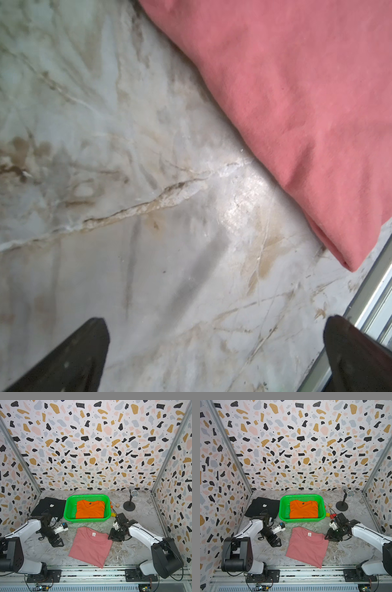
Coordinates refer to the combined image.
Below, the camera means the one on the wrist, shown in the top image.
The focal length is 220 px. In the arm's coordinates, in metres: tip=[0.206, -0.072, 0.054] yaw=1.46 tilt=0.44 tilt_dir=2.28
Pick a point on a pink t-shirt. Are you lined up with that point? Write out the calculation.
Pink t-shirt: pixel (349, 102)
Spot straight below the gripper: (196, 276)
Offset right in the picture: about 0.094 m
Offset up in the picture: about 0.100 m
Picture right, in the arm's axes = (cos(yaw), sin(yaw)) = (cos(1.46), sin(1.46)) = (0.111, 0.994)
Picture up, in the arm's axes = (-sin(yaw), cos(yaw)) = (-0.994, 0.111)
Move = offset right * picture right + offset up * picture up = 0.094 * (0.111, 0.994) + 0.100 * (-0.994, 0.111) = (-0.089, 0.105) m
Goal = tip + move = (0.206, -0.072) + (-0.089, 0.105) = (0.117, 0.033) m
Distance to move = sqrt((-0.089)^2 + 0.105^2) = 0.138 m
Lined up (within 0.02 m)? 0.138 >= 0.02, so no
